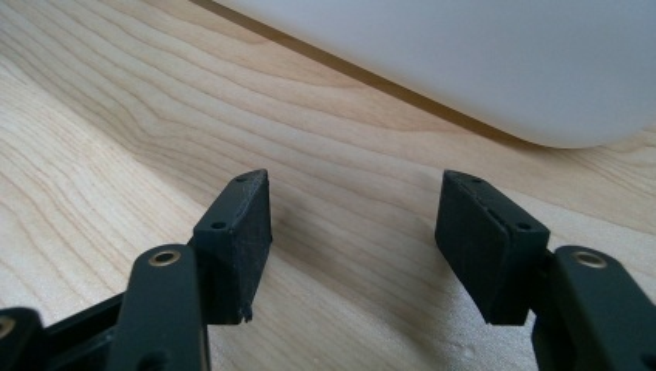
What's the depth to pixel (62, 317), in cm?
The depth is 9.5 cm.

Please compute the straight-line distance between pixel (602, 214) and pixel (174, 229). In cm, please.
Straight line: 14.2 cm.

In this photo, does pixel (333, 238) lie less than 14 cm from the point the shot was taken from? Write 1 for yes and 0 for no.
1

